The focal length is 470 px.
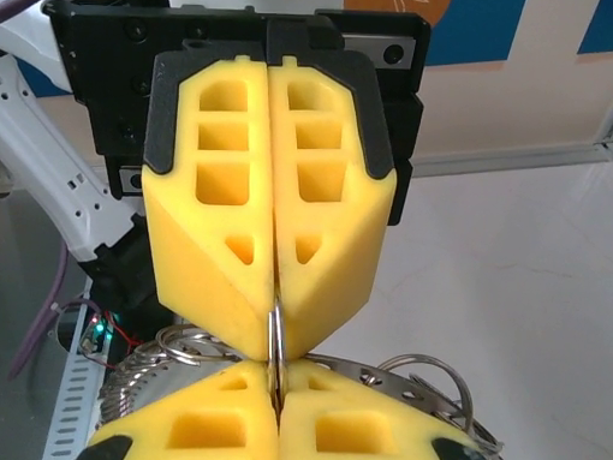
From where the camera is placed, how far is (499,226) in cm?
66.3

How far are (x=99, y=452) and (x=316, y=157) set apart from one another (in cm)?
6.2

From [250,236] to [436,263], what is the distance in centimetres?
56.5

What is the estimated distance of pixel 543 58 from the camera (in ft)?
2.397

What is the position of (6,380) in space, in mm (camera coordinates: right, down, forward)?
(-329, 165, 498)

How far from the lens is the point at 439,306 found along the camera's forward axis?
0.573 metres

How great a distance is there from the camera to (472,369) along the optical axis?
1.705 feet

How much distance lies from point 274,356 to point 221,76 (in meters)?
0.063

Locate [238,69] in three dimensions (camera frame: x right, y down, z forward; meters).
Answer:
(-0.016, -0.037, 0.106)

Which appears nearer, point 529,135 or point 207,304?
point 207,304

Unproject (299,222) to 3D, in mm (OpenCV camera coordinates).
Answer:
(-1, -1, 86)

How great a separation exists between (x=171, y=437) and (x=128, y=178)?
106 mm

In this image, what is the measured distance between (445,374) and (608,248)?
0.997 feet

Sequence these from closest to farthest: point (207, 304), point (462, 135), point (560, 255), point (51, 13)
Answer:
point (207, 304)
point (51, 13)
point (560, 255)
point (462, 135)

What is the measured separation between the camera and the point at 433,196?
0.704m

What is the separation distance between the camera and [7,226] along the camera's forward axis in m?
0.652

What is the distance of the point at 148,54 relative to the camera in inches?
4.81

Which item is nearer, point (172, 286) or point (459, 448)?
point (459, 448)

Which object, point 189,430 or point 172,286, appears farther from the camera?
point 172,286

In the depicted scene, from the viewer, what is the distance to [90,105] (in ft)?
0.421

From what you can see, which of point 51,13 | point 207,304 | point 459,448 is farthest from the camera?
point 51,13

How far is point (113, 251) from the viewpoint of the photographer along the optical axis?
17.07 inches

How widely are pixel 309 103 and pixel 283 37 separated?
0.068 feet
